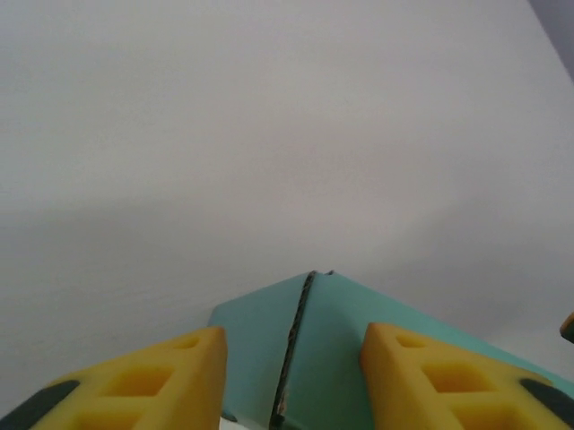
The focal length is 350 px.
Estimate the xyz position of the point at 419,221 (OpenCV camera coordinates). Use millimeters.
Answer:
(105, 5, 273)

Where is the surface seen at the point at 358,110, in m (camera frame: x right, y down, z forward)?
(0.060, -0.085, 0.285)

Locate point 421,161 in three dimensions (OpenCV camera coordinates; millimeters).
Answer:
(117, -46, 300)

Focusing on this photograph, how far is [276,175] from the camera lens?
227 mm

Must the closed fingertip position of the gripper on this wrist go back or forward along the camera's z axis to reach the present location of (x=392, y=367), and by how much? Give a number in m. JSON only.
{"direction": "back", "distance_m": 0.019}

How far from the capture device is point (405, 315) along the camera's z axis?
0.108 meters

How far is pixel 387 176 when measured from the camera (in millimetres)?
275

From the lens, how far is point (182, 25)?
0.233 metres

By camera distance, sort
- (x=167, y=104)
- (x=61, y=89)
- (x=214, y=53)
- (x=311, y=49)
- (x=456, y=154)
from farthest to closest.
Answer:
(x=456, y=154) > (x=311, y=49) > (x=214, y=53) > (x=167, y=104) > (x=61, y=89)

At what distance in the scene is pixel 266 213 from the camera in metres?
0.214

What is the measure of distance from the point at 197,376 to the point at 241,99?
0.195 meters

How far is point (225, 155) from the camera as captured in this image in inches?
8.45

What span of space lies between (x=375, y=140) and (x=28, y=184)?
0.759 ft

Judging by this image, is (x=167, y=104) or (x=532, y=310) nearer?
(x=167, y=104)

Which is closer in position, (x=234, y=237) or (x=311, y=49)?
(x=234, y=237)

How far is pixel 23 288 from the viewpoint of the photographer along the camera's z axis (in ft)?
0.484

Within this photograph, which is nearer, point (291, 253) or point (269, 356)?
point (269, 356)

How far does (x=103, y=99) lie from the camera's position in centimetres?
19.1

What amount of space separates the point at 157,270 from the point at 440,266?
0.205 metres

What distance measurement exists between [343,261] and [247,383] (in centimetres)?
14.2

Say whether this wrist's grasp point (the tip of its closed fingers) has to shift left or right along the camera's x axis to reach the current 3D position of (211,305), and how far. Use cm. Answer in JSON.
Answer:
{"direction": "left", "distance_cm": 3.9}

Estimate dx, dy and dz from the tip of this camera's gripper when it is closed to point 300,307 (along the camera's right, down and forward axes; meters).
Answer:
(0.003, -0.007, 0.010)

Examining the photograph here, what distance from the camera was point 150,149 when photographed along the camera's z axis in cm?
19.4

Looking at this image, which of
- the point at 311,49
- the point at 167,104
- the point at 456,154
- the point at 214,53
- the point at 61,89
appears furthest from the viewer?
the point at 456,154

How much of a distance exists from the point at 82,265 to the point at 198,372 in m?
0.116

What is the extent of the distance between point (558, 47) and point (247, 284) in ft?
2.219

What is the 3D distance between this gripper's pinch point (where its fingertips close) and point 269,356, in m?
0.009
